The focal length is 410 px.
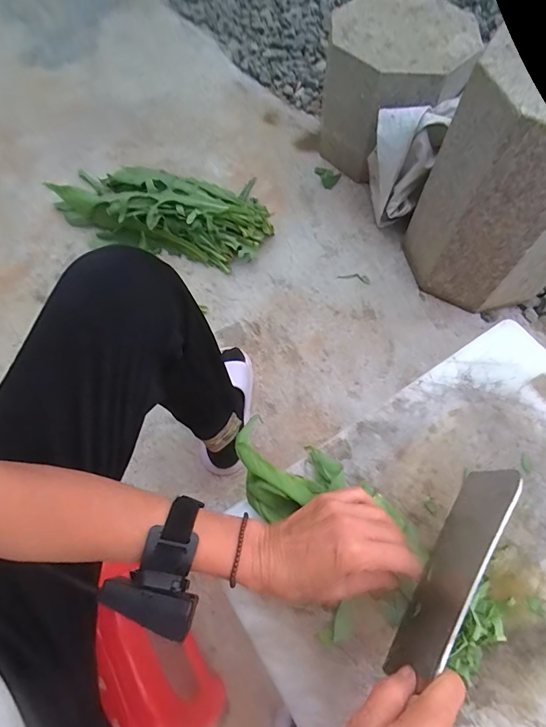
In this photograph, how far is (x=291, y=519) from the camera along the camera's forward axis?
1.081ft

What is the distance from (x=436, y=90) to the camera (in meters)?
0.75

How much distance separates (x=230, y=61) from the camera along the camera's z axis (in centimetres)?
117.4

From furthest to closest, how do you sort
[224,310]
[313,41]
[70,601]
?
[313,41] > [224,310] > [70,601]

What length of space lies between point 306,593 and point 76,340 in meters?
0.27

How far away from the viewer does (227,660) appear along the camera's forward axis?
58.8 cm

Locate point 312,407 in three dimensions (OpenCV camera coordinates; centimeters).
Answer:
(7.2, 8.1, 73.7)

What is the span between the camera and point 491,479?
12.75 inches

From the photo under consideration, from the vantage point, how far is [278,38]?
1179mm

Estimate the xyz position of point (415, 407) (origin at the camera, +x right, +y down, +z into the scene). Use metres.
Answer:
(0.142, 0.044, 0.402)

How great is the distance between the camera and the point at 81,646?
1.114 feet

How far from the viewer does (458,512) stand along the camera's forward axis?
1.120 ft

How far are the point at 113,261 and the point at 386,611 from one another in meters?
0.37

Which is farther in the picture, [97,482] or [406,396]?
[406,396]

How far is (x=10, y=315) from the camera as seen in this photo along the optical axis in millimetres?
795

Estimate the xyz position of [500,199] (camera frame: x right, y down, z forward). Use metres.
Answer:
(0.333, -0.239, 0.590)

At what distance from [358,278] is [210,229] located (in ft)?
1.05

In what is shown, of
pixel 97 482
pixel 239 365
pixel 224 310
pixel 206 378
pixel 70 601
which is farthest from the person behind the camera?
pixel 224 310

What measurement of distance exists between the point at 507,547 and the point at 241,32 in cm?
146.5

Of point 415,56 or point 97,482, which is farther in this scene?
point 415,56

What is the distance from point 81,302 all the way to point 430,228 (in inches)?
25.05

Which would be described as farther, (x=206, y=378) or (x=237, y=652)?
(x=237, y=652)

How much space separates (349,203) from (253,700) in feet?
3.04
